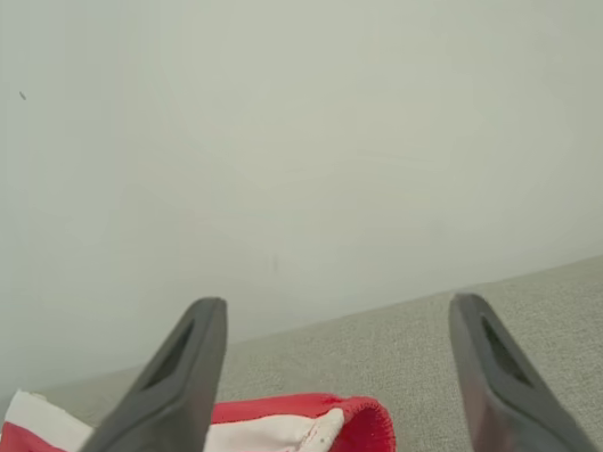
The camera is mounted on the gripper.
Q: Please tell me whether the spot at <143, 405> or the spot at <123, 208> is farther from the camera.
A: The spot at <123, 208> is the farther one.
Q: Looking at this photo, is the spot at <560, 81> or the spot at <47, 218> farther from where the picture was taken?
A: The spot at <47, 218>.
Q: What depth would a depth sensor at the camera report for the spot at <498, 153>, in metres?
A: Estimated at 0.572 m.
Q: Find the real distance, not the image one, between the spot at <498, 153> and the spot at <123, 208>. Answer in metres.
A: Close to 0.408 m.
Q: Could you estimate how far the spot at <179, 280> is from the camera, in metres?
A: Estimated at 0.660 m.
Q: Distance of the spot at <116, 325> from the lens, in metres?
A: The camera is 0.689 m from the spot at <116, 325>.
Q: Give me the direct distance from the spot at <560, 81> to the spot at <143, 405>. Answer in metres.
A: roughly 0.565 m
